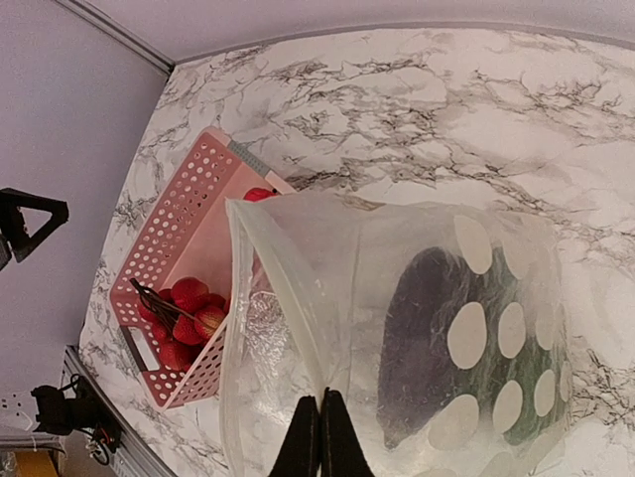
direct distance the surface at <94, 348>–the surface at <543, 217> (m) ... 0.773
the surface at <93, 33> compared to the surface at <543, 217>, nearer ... surface at <543, 217>
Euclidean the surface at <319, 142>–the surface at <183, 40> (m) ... 0.467
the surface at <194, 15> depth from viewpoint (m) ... 0.525
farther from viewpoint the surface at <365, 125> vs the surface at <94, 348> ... surface at <94, 348>
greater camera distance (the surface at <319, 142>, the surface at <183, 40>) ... surface at <183, 40>
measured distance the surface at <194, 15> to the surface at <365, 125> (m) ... 0.422
